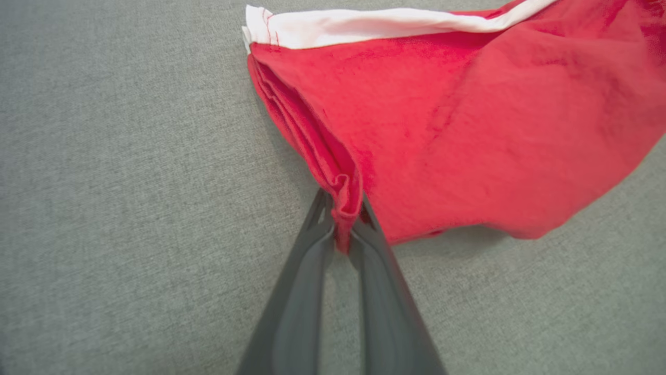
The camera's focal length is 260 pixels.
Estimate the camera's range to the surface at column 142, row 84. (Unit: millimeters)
150

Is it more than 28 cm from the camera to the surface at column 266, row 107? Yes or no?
no

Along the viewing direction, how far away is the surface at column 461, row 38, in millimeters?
179

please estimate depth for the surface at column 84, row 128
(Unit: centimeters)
13.5

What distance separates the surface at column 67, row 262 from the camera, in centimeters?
10.8

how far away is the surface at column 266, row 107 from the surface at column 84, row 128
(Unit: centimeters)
10.2

